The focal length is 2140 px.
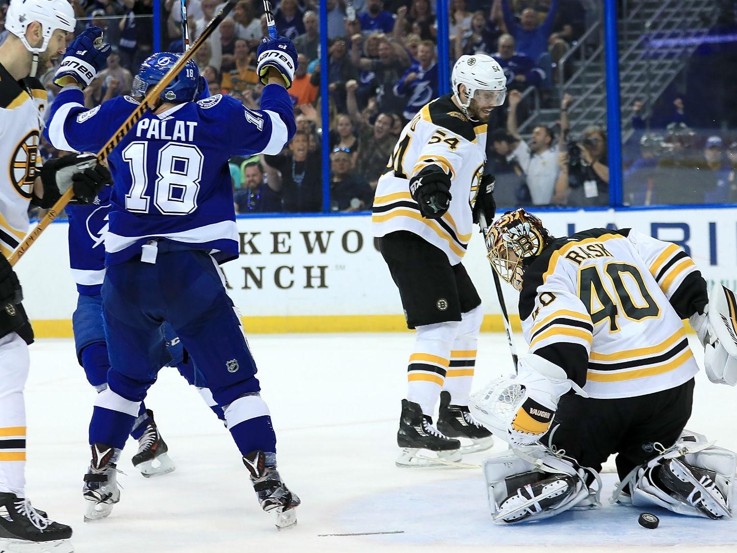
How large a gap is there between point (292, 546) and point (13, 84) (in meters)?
1.28

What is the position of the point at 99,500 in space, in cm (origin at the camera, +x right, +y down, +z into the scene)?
(-71, 59, 566)

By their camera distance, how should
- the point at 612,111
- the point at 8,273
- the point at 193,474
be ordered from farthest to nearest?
the point at 612,111, the point at 193,474, the point at 8,273

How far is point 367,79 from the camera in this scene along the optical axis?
16767 mm

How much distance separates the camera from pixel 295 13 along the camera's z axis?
55.7ft

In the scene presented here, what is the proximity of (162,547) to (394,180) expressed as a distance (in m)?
2.87

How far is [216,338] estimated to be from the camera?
17.9 ft

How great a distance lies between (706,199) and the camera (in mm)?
15271

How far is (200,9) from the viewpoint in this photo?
58.7 feet

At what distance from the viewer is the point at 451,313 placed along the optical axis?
7.41 m

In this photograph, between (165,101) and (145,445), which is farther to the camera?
(145,445)

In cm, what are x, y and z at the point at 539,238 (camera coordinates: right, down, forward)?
(44, -10, 552)

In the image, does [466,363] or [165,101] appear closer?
[165,101]

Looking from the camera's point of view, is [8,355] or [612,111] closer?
[8,355]

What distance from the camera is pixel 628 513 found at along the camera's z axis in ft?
17.9

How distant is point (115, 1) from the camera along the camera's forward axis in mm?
18476

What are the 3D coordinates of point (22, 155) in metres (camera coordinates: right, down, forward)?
(-0.84, -0.29, 5.20)

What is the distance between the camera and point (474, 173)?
7646mm

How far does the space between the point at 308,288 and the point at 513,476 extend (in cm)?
1046

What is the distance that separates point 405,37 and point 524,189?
168 centimetres

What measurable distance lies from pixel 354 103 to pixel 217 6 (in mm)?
1640

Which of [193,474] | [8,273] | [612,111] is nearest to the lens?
[8,273]

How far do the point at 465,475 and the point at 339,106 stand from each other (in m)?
10.2
